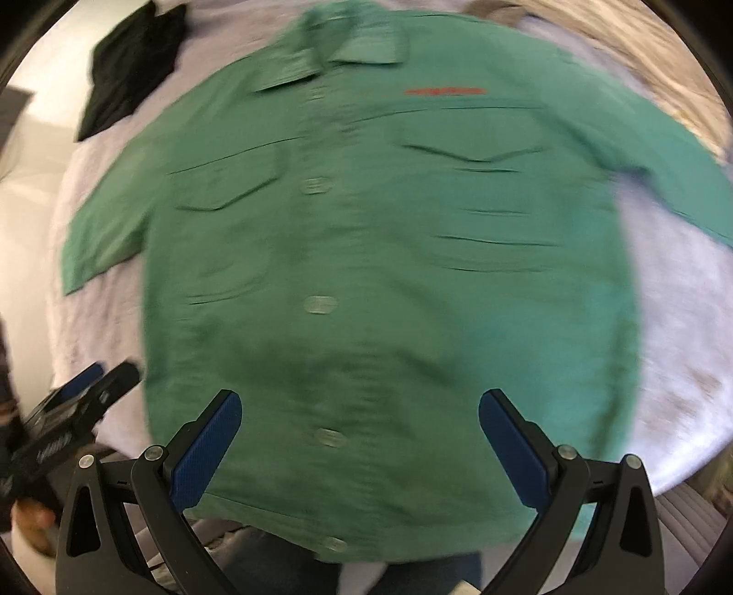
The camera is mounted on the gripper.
Quick one: depth of the jacket near 390,274?
229 mm
The spot at pixel 160,131 and the spot at pixel 333,480: which is further from the camera?
The spot at pixel 160,131
Please estimate how far the jacket near 390,274 lies from the spot at pixel 348,425.
128 mm
